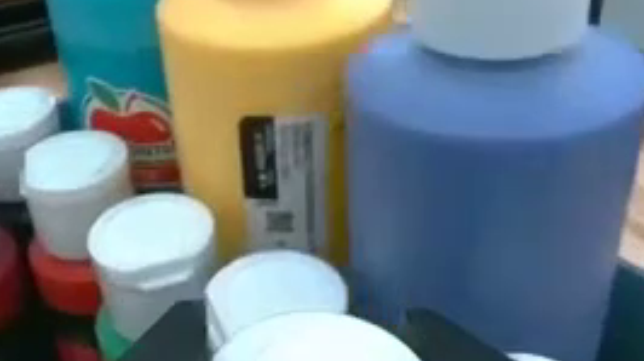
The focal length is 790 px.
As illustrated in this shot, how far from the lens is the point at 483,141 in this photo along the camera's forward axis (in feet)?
0.38

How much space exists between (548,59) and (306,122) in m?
0.05

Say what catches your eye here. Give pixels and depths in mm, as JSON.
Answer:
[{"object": "tall periwinkle bottle", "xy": [495, 185], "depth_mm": 118}]

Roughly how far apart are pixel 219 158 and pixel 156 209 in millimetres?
17

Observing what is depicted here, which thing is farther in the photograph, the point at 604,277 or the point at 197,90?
the point at 197,90

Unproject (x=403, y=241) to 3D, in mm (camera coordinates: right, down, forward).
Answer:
(13, 10, 126)

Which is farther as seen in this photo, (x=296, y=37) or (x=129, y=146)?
(x=129, y=146)

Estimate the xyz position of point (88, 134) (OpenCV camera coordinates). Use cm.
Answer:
(-5.7, -1.1, 18.8)

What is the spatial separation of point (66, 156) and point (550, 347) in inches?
4.51

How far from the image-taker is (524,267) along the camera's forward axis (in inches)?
4.87

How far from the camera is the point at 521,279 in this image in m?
0.12

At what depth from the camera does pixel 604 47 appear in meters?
0.13

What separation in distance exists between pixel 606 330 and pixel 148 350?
0.407ft

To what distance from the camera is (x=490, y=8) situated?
0.374 ft

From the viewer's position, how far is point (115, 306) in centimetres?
15.7

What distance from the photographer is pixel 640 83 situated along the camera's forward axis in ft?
0.42

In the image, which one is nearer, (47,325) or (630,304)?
(630,304)

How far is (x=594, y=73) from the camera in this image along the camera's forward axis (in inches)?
4.95
